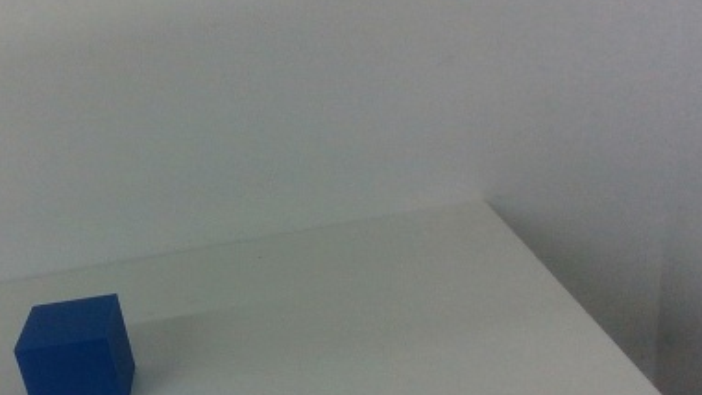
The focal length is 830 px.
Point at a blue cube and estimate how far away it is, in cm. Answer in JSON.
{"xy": [72, 351], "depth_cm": 44.3}
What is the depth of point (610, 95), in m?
0.635
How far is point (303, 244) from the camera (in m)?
0.641
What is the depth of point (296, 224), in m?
0.669
